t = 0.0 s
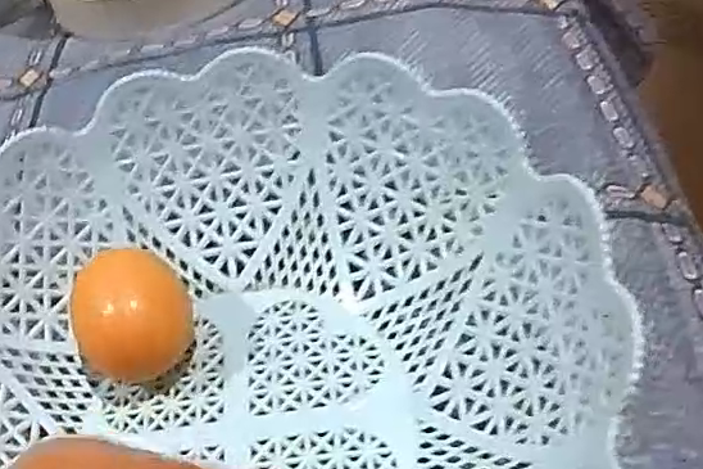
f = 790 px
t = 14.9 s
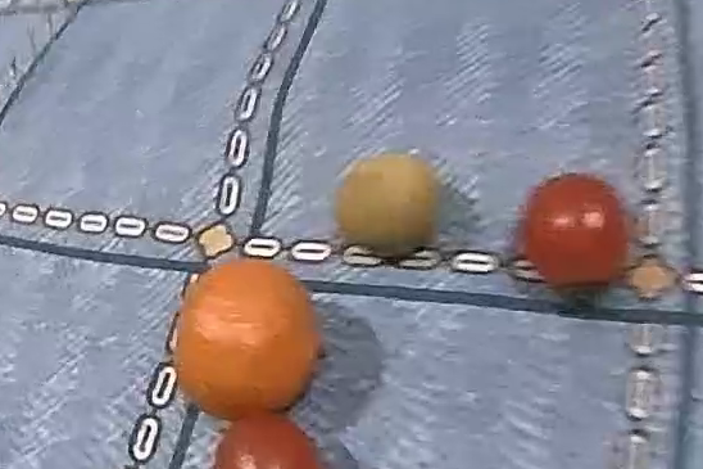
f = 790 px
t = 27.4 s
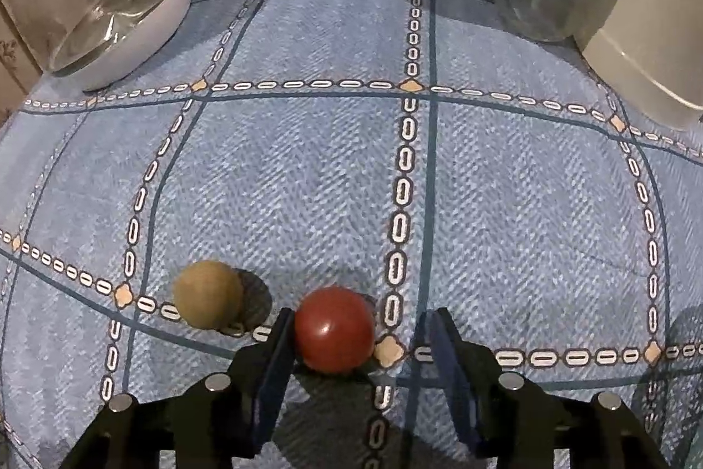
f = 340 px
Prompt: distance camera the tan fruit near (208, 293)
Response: 11.3 centimeters

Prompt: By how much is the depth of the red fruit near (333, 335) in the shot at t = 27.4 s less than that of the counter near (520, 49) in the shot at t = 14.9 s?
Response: 12.2 centimeters

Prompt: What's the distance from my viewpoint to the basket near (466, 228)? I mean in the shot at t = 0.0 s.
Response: 22.5 centimeters

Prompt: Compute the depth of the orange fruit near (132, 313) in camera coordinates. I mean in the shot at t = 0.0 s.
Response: 23.0 centimeters

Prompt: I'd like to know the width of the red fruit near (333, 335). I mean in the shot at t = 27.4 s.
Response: 2.6 centimeters

